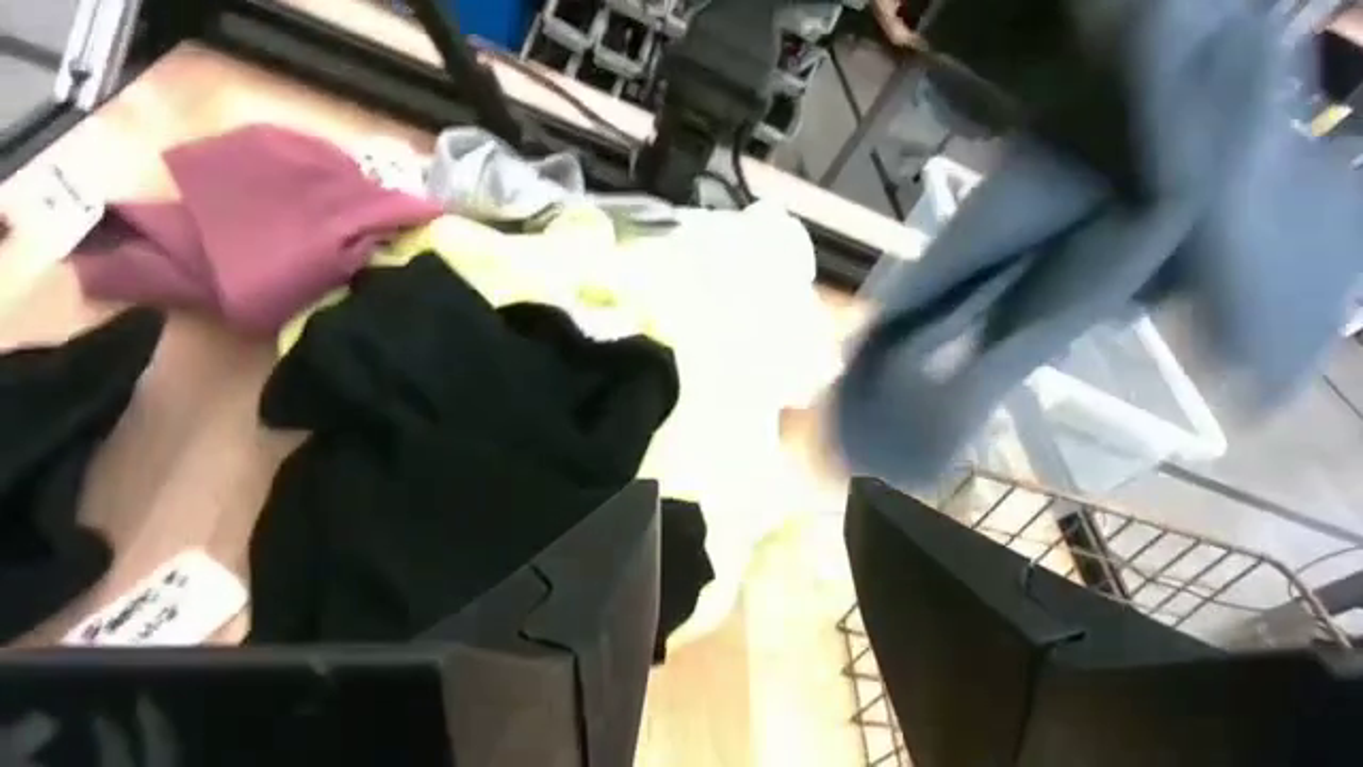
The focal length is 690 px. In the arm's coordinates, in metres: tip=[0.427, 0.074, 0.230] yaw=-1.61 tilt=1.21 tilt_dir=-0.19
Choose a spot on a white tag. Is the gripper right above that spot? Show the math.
White tag: at (186, 597)
Where the gripper would land: below the picture
Error right in the picture ≈ -0.132 m
Error up in the picture ≈ 0.072 m
Picture right, in the arm's axes = (cos(yaw), sin(yaw)) = (cos(-1.61), sin(-1.61)) = (-0.039, -0.999)
Picture up, in the arm's axes = (-sin(yaw), cos(yaw)) = (0.999, -0.039)
Move = error right * picture right + error up * picture up = -0.132 * (-0.039, -0.999) + 0.072 * (0.999, -0.039) = (0.077, 0.129) m
Target = tip + move = (0.427, 0.074) + (0.077, 0.129) = (0.504, 0.203) m
Distance to move = sqrt(0.077^2 + 0.129^2) = 0.150 m
Lined up (within 0.02 m)? 0.150 >= 0.02, so no
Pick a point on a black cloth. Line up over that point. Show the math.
Black cloth: at (69, 384)
Where the gripper would land: below the picture
Error right in the picture ≈ -0.189 m
Error up in the picture ≈ 0.117 m
Picture right, in the arm's axes = (cos(yaw), sin(yaw)) = (cos(-1.61), sin(-1.61)) = (-0.039, -0.999)
Picture up, in the arm's axes = (-sin(yaw), cos(yaw)) = (0.999, -0.039)
Move = error right * picture right + error up * picture up = -0.189 * (-0.039, -0.999) + 0.117 * (0.999, -0.039) = (0.124, 0.184) m
Target = tip + move = (0.427, 0.074) + (0.124, 0.184) = (0.551, 0.258) m
Distance to move = sqrt(0.124^2 + 0.184^2) = 0.222 m
Lined up to begin with (within 0.02 m)? 0.222 >= 0.02, so no
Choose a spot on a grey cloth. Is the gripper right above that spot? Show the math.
Grey cloth: at (490, 184)
Where the gripper would land: below the picture
Error right in the picture ≈ -0.080 m
Error up in the picture ≈ 0.320 m
Picture right, in the arm's axes = (cos(yaw), sin(yaw)) = (cos(-1.61), sin(-1.61)) = (-0.039, -0.999)
Picture up, in the arm's axes = (-sin(yaw), cos(yaw)) = (0.999, -0.039)
Move = error right * picture right + error up * picture up = -0.080 * (-0.039, -0.999) + 0.320 * (0.999, -0.039) = (0.323, 0.067) m
Target = tip + move = (0.427, 0.074) + (0.323, 0.067) = (0.750, 0.141) m
Distance to move = sqrt(0.323^2 + 0.067^2) = 0.330 m
Lined up (within 0.02 m)? 0.330 >= 0.02, so no
